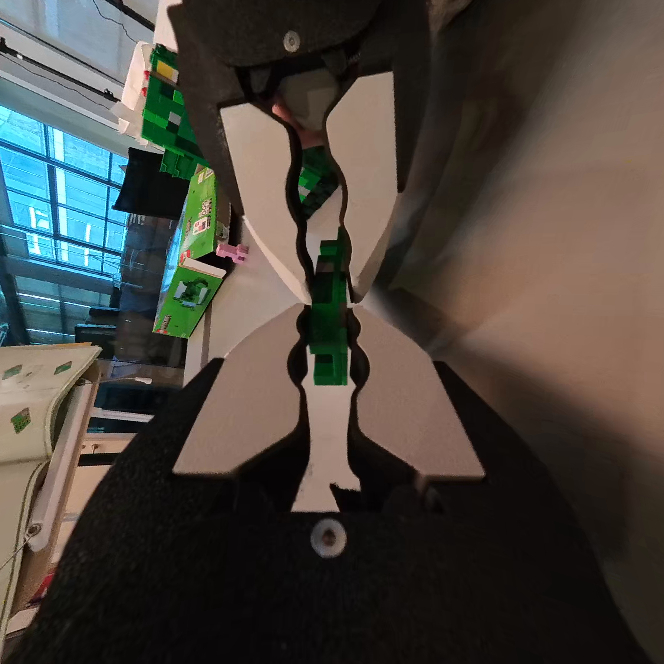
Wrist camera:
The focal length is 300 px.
(1) Is the surface at (167, 653) nearer to the point the photo was taken from than the surface at (253, 307)? Answer yes or no.
Solution: Yes
(2) Estimate the distance from the camera to the surface at (80, 483).
Solution: 113.1 in
(3) What is the depth value of the surface at (650, 54)?
Solution: 4.0 in
(4) Range to the surface at (656, 395)?
Solution: 3.4 in
(5) what's the real distance the surface at (80, 483) to the surface at (167, 653)
Solution: 157.8 in
(6) Distance, the surface at (650, 54) to the surface at (656, 395)?
Solution: 4.5 in
